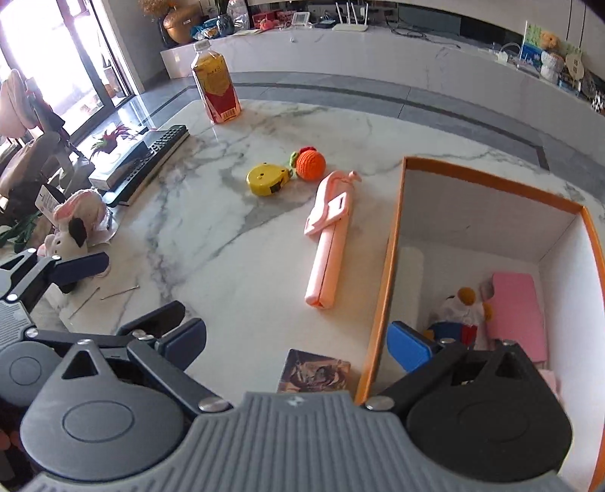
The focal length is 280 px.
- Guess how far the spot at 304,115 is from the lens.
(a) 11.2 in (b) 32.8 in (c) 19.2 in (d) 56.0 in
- (c) 19.2 in
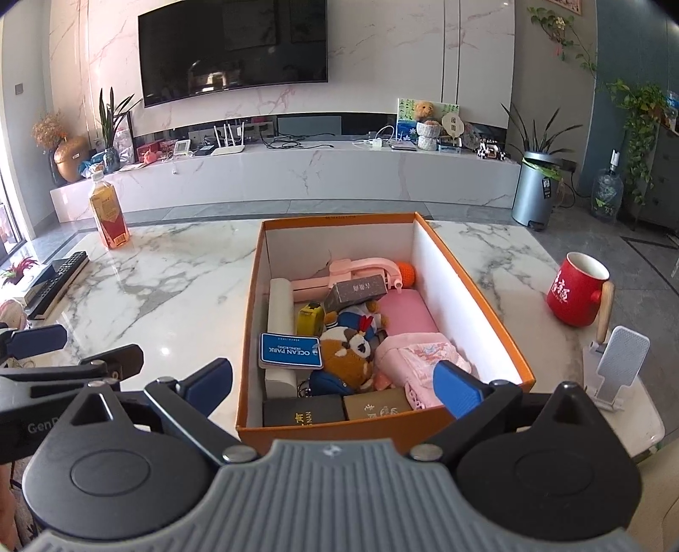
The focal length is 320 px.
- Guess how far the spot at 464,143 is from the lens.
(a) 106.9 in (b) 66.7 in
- (b) 66.7 in
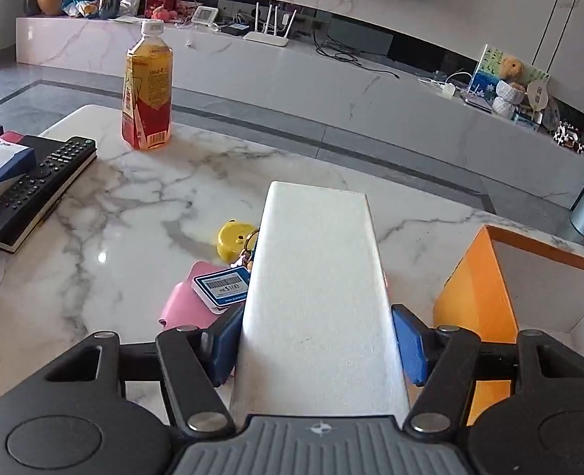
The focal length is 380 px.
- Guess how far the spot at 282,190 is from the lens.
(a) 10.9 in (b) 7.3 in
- (b) 7.3 in
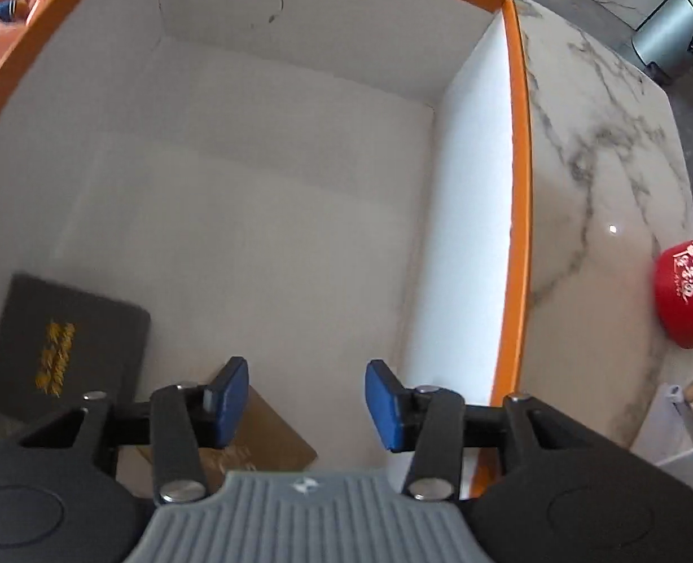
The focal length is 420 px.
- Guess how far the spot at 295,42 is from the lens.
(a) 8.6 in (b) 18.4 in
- (a) 8.6 in
